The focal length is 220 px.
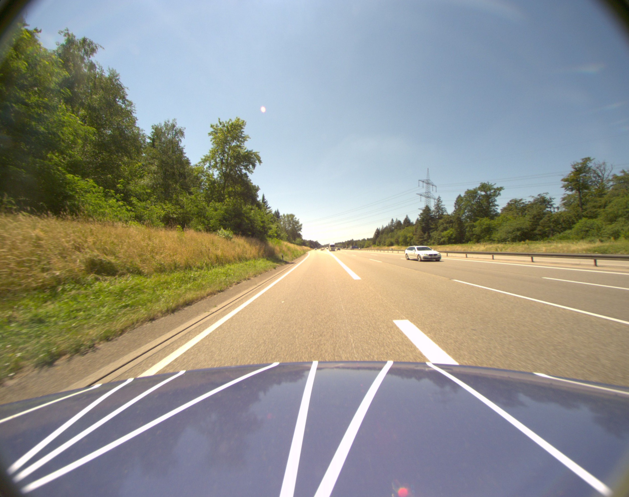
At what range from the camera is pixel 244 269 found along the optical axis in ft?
45.2

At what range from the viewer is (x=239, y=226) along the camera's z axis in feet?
88.9

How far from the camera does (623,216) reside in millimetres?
45096

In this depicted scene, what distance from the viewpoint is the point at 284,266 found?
65.8 feet

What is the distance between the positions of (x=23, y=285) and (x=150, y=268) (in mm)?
3068

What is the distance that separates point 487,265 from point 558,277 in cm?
629

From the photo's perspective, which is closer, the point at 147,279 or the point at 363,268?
the point at 147,279

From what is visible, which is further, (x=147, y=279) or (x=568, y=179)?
(x=568, y=179)

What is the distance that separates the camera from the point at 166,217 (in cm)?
1966

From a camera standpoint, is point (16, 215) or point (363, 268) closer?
point (16, 215)

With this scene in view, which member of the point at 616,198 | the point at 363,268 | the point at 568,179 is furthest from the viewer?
the point at 568,179

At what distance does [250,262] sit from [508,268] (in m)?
17.0

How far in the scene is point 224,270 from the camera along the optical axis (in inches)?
466

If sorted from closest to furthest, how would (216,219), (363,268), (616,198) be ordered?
1. (363,268)
2. (216,219)
3. (616,198)

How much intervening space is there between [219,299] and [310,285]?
385 cm

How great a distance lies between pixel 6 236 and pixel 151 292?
3.03 metres

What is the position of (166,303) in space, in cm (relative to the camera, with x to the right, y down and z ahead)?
(-396, 140, 585)

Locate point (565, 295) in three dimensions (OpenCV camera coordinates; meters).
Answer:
(7.75, 1.37, 6.84)

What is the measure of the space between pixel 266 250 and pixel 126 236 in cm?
1619

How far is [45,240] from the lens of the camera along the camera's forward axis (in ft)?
18.8

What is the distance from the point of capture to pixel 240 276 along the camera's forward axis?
38.5 feet

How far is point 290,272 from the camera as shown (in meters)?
15.1

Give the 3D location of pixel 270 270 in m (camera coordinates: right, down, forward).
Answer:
(-3.13, 1.37, 15.39)
